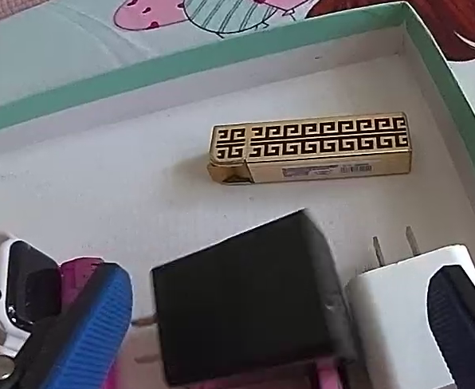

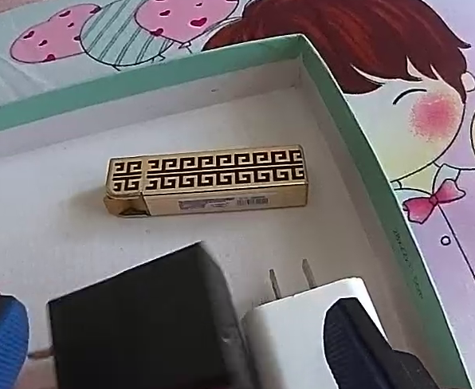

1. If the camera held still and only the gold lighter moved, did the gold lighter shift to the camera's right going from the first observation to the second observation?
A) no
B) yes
A
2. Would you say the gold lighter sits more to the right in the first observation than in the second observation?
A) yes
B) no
A
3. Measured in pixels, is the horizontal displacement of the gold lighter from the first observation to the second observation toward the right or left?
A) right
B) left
B
